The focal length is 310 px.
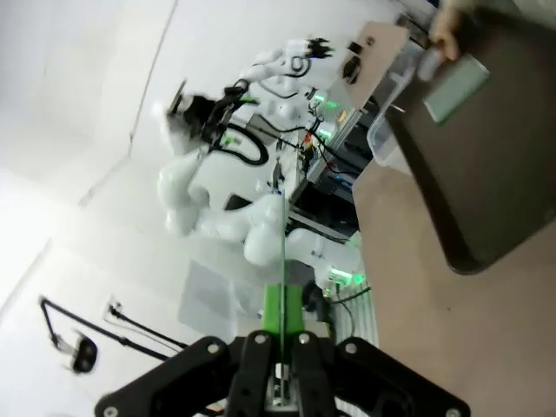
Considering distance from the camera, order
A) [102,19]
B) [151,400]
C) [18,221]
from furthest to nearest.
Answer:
[102,19] > [18,221] > [151,400]

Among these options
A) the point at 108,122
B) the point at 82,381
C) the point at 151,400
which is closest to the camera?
the point at 151,400

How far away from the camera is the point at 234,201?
3062 millimetres

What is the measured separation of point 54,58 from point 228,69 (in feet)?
7.345

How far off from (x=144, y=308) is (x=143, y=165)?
1967mm

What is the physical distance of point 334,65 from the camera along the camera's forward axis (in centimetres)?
277.8

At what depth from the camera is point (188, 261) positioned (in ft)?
9.734

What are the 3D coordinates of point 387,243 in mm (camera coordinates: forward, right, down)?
(722, 267, 63)

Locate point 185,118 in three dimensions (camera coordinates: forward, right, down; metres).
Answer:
(0.626, -0.199, -0.214)

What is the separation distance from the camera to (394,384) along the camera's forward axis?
0.261ft

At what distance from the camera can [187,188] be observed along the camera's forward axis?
1.005 m

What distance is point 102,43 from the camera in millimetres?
2608

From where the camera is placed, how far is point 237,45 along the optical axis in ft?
8.810

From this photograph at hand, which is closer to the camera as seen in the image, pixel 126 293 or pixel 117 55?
pixel 126 293

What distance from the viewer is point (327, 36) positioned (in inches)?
102.31

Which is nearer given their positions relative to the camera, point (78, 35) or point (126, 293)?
point (126, 293)

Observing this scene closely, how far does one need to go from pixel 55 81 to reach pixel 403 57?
3.807 meters

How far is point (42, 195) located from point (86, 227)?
645 millimetres

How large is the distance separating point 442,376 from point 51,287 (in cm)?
261.9

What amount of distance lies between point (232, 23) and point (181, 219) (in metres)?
2.386

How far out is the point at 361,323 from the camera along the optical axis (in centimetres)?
89.1

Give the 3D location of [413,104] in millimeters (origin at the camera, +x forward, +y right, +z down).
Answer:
(485, 239, -199)
